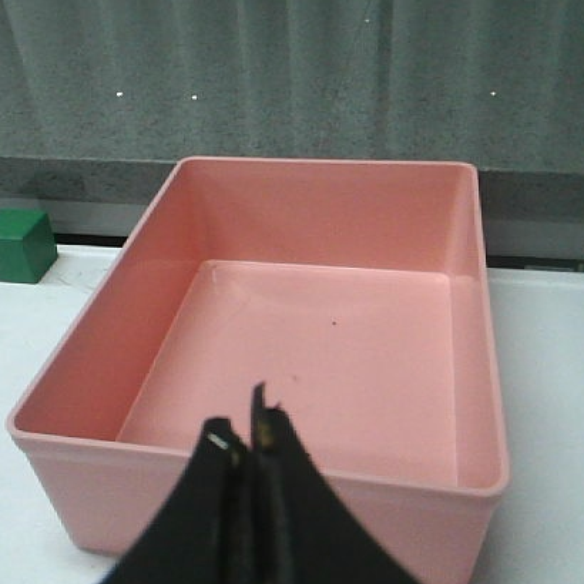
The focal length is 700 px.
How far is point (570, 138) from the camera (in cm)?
58.5
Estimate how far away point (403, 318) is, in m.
0.548
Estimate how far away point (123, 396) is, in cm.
47.7
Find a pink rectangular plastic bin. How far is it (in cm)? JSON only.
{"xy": [326, 279], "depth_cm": 59.9}
